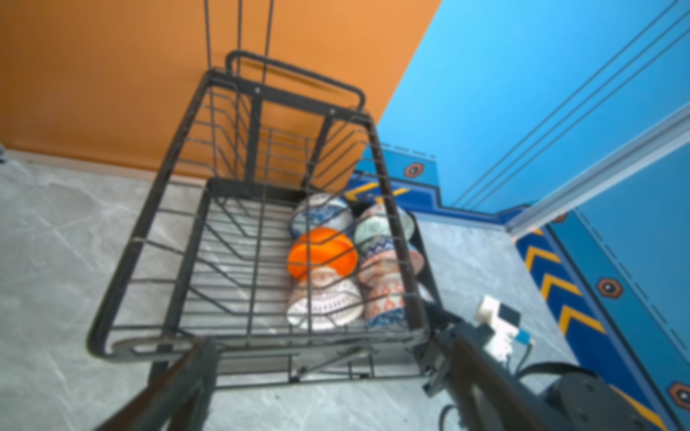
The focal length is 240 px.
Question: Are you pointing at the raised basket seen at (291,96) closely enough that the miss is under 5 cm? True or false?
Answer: False.

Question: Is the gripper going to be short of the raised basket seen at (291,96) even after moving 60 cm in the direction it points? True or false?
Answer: False.

